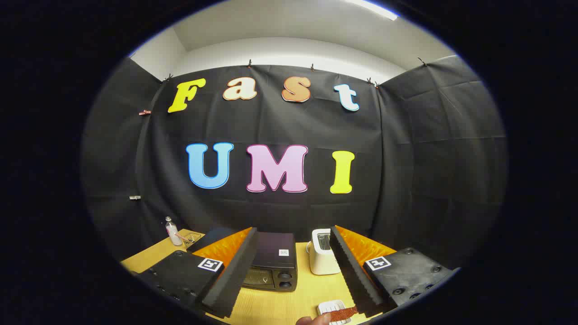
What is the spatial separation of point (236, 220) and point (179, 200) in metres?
0.425

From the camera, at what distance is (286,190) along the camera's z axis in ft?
2.738

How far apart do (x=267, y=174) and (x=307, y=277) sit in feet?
2.082

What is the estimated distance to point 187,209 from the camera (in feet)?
2.425

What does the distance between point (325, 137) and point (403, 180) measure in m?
0.657

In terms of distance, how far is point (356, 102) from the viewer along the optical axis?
92.3 centimetres

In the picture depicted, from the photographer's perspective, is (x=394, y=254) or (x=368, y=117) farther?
(x=368, y=117)

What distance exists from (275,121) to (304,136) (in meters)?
0.200

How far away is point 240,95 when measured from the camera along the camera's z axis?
2.687 feet

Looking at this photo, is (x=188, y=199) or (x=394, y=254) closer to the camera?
(x=394, y=254)

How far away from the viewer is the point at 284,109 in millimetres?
850

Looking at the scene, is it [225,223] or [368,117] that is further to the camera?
[368,117]

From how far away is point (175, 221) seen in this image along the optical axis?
709 mm

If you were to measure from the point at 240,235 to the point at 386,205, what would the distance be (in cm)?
109.9

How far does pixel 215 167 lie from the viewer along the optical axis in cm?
78.9

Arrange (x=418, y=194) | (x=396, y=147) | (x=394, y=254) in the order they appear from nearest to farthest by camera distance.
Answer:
1. (x=394, y=254)
2. (x=418, y=194)
3. (x=396, y=147)

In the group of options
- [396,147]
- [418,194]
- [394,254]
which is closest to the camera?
[394,254]

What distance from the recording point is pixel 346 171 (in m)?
0.892

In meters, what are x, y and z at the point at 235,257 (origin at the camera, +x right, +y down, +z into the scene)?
(-0.040, 0.071, 0.080)

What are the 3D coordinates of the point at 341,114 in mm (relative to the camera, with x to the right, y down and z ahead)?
(322, -416, 904)

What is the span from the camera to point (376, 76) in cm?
96.7

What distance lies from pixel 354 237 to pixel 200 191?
0.912 metres

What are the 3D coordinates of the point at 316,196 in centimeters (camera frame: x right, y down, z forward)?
(13.5, 18.7, 85.5)
